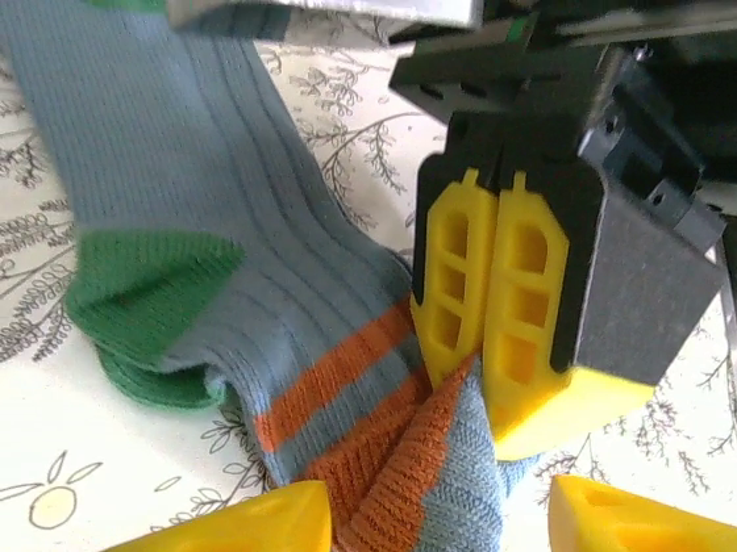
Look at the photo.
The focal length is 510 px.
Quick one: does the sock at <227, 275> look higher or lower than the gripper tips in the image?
Higher.

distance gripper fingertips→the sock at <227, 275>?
8.6 cm.

